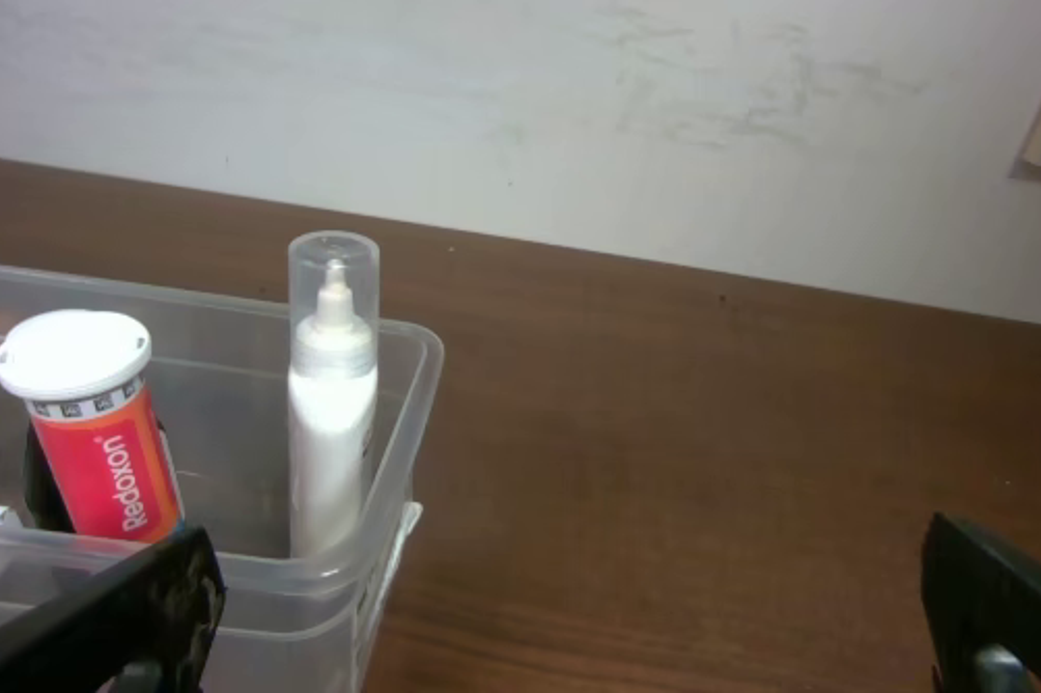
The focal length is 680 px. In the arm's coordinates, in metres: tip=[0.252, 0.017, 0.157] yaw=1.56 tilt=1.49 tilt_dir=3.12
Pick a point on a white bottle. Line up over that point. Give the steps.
White bottle: pixel (334, 372)
Where the gripper would land: below the image
Gap right in the image ≈ -0.066 m
Gap up in the image ≈ 0.129 m
Image right, in the arm's axes = (cos(yaw), sin(yaw)) = (cos(1.56), sin(1.56)) = (0.011, 1.000)
Image up, in the arm's axes = (-sin(yaw), cos(yaw)) = (-1.000, 0.011)
Move = gap right × image right + gap up × image up = -0.066 × (0.011, 1.000) + 0.129 × (-1.000, 0.011) = (-0.130, -0.065) m
Goal = tip + move = (0.252, 0.017) + (-0.130, -0.065) = (0.122, -0.048) m
Distance to move = √((-0.130)² + (-0.065)²) = 0.145 m
Lined up before the move (within 0.02 m)? 0.145 ≥ 0.02, so no
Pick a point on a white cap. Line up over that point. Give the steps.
White cap: pixel (73, 353)
Where the gripper would land: below the image
Gap right in the image ≈ -0.124 m
Gap up in the image ≈ 0.085 m
Image right, in the arm's axes = (cos(yaw), sin(yaw)) = (cos(1.56), sin(1.56)) = (0.011, 1.000)
Image up, in the arm's axes = (-sin(yaw), cos(yaw)) = (-1.000, 0.011)
Move = gap right × image right + gap up × image up = -0.124 × (0.011, 1.000) + 0.085 × (-1.000, 0.011) = (-0.086, -0.123) m
Goal = tip + move = (0.252, 0.017) + (-0.086, -0.123) = (0.166, -0.106) m
Distance to move = √((-0.086)² + (-0.123)²) = 0.150 m
Lined up before the move (within 0.02 m)? 0.150 ≥ 0.02, so no
